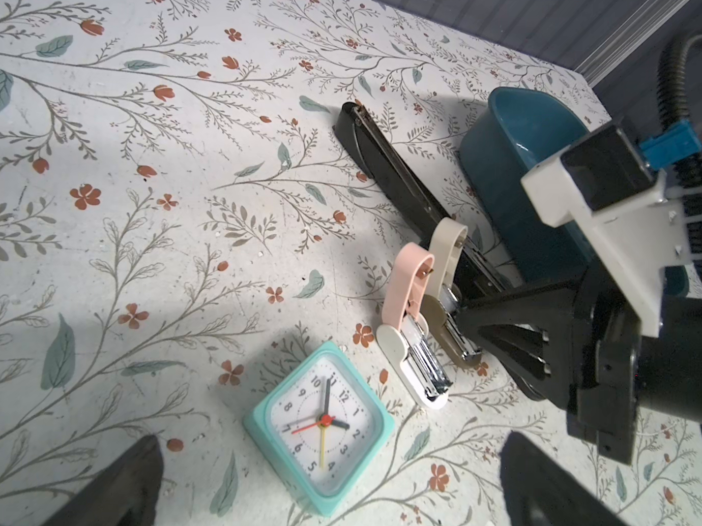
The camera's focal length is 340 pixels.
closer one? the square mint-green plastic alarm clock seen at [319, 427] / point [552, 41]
square mint-green plastic alarm clock seen at [319, 427]

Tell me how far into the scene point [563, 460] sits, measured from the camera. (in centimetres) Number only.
27.8

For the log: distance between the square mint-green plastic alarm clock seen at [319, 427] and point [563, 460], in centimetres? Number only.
21.2

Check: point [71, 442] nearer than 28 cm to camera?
yes

